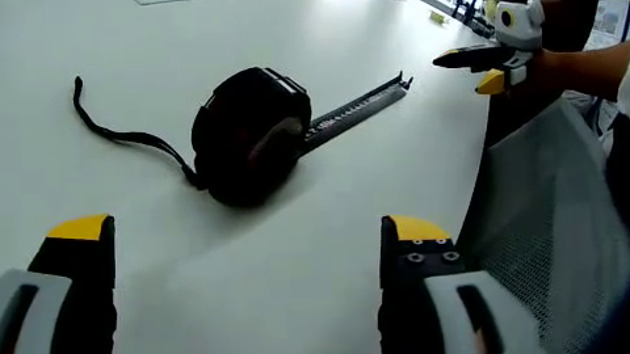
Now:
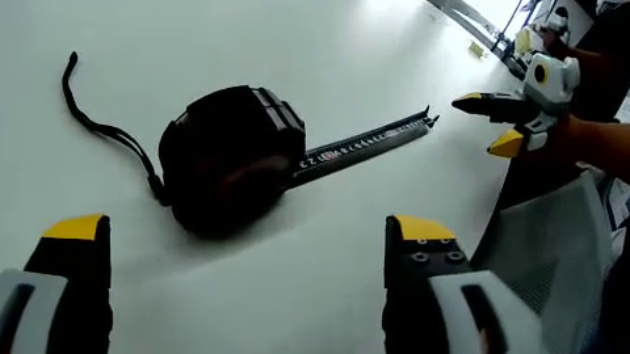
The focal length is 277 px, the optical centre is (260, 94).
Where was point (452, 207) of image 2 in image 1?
[443, 151]
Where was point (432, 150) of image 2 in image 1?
[413, 108]
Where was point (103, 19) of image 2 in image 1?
[93, 45]
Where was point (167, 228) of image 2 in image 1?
[208, 208]
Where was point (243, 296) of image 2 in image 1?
[290, 251]
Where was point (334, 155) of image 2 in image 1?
[330, 123]
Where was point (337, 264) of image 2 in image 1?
[359, 209]
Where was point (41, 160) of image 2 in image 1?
[73, 176]
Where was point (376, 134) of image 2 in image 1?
[361, 101]
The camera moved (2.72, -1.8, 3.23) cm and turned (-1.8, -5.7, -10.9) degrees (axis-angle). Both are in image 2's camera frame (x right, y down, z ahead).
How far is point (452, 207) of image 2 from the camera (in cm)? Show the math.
In image 1: (443, 151)
Lens distortion: too large to triangulate
Depth by eye ≈ 23.3 cm
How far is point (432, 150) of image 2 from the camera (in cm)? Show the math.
In image 1: (413, 108)
Lens distortion: too large to triangulate
Depth by eye ≈ 30.0 cm
